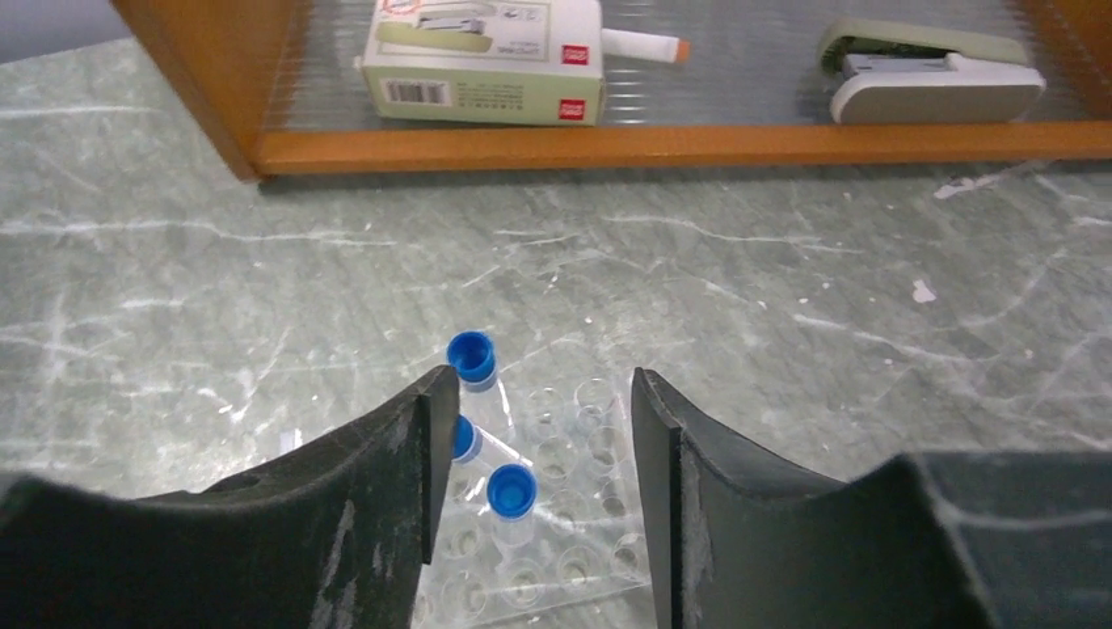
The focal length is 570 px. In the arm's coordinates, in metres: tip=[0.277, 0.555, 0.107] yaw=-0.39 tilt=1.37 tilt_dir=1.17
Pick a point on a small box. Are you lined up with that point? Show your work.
Small box: at (472, 62)
Going straight down, the gripper lands at: (540, 469)
Gap right in the picture ≈ -0.035 m
Gap up in the picture ≈ 0.172 m
Picture right, in the arm's axes = (cos(yaw), sin(yaw)) = (cos(-0.39), sin(-0.39)) = (0.925, -0.380)
Picture up, in the arm's axes = (-sin(yaw), cos(yaw)) = (0.380, 0.925)
Move = gap right * picture right + gap up * picture up = -0.035 * (0.925, -0.380) + 0.172 * (0.380, 0.925) = (0.033, 0.172) m
Target = tip + move = (0.277, 0.555) + (0.033, 0.172) = (0.310, 0.727) m
Distance to move = sqrt(0.033^2 + 0.172^2) = 0.175 m
Lined up (within 0.02 m)? 0.175 >= 0.02, so no
